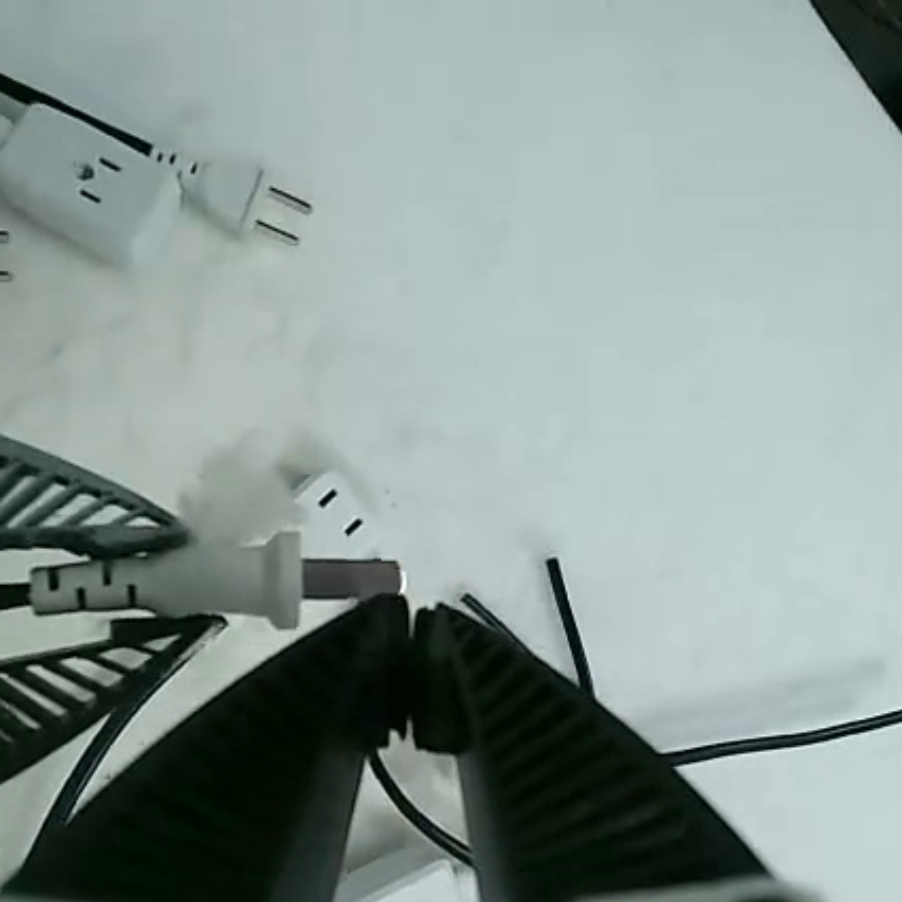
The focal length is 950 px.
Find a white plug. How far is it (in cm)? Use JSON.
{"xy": [83, 185], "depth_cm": 28.8}
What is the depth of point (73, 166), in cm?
28.8
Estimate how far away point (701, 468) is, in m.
0.362
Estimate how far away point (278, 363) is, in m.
0.318
